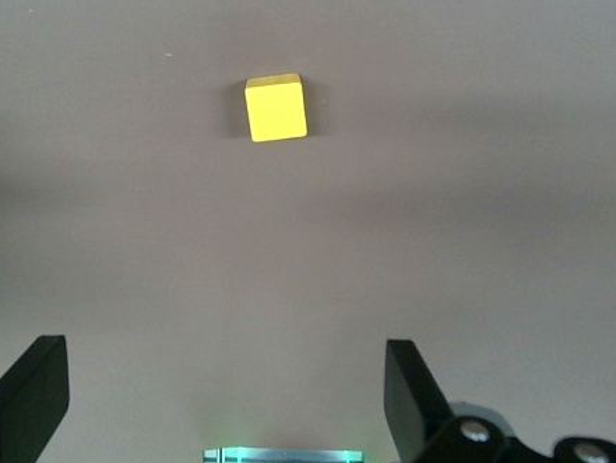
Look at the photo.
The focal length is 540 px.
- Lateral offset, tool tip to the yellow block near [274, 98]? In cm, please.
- 2.0 cm to the right
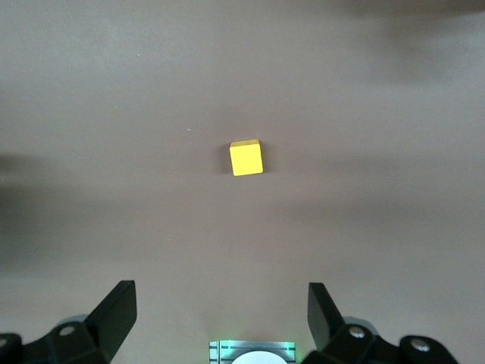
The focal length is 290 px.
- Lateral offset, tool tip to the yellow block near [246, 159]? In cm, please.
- 1.8 cm to the right
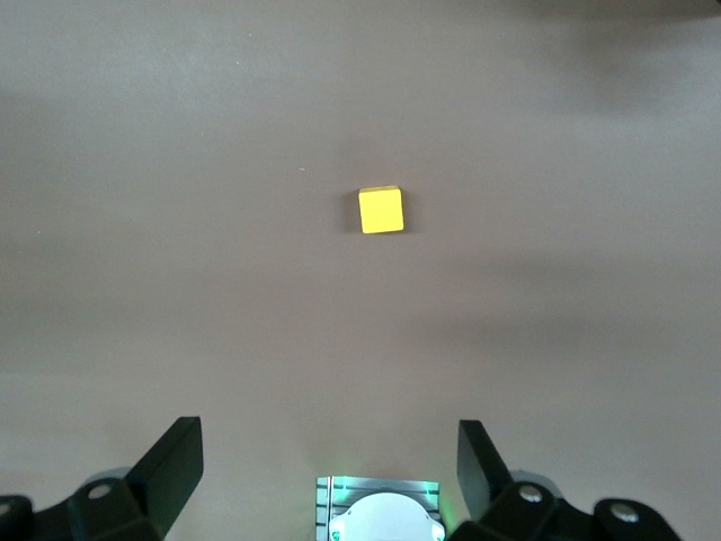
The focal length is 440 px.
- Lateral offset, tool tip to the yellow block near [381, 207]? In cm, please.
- 3.6 cm to the right
